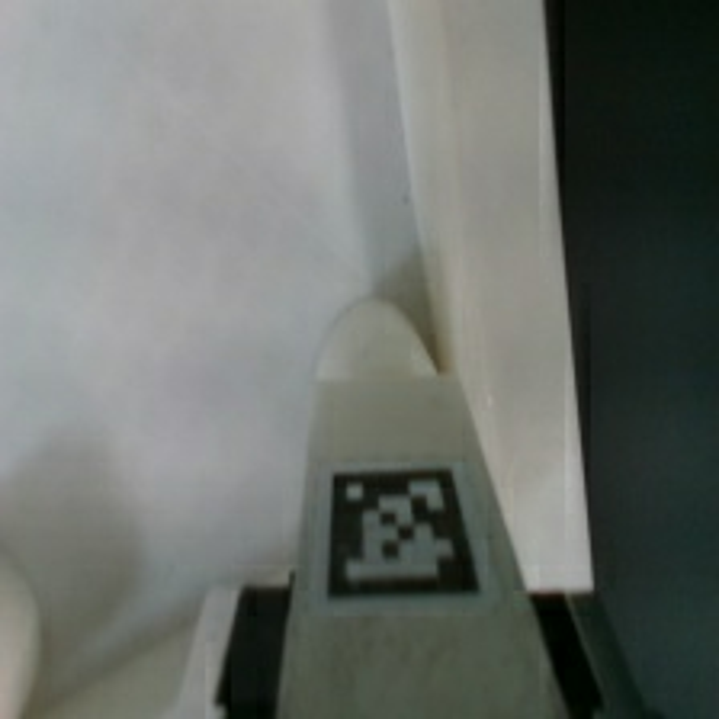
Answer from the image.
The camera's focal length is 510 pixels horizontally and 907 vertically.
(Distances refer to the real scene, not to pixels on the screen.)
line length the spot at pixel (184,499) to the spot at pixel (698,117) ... 0.16 m.
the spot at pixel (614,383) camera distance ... 0.15 m.
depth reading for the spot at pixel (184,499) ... 0.14 m.
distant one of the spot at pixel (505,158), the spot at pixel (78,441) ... The spot at pixel (78,441).
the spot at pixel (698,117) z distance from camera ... 0.14 m.
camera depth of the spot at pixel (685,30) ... 0.14 m.
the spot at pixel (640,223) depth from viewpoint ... 0.15 m.
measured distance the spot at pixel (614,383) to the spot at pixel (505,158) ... 0.07 m.
